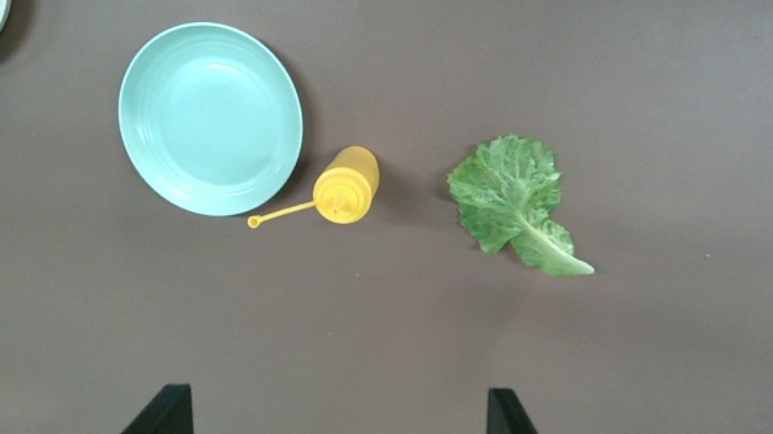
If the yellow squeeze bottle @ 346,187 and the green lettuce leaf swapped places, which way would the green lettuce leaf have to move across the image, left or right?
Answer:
Left
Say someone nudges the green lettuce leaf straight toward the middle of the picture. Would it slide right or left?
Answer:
Left
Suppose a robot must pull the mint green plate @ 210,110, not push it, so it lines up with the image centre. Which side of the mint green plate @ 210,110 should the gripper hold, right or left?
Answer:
Right
